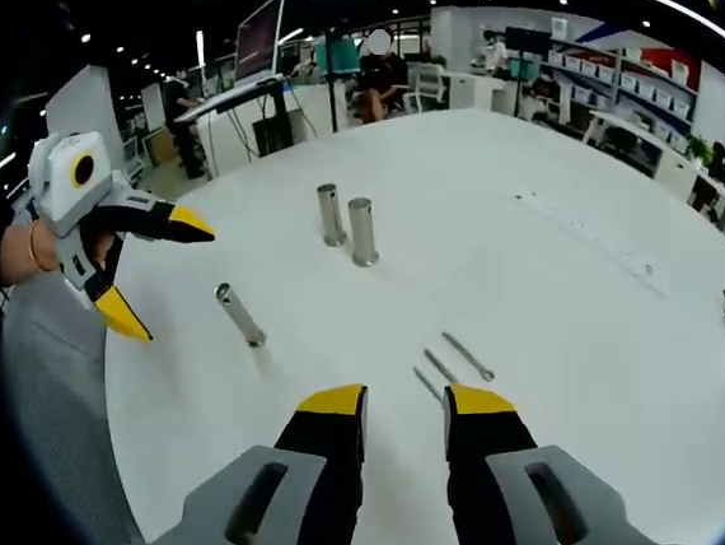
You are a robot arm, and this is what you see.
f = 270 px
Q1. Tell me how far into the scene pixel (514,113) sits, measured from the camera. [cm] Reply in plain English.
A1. The distance from the camera to pixel (514,113) is 296.6 cm.

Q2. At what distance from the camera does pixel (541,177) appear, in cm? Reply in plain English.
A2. The camera sees pixel (541,177) at a depth of 37.5 cm.

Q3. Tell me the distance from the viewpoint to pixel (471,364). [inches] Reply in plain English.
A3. Pixel (471,364) sits 6.9 in from the camera.

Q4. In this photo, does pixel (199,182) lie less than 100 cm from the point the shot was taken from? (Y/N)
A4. N

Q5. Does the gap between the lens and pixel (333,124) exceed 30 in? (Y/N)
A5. Y

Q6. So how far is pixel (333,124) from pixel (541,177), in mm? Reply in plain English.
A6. Pixel (333,124) and pixel (541,177) sit about 1658 mm from each other.

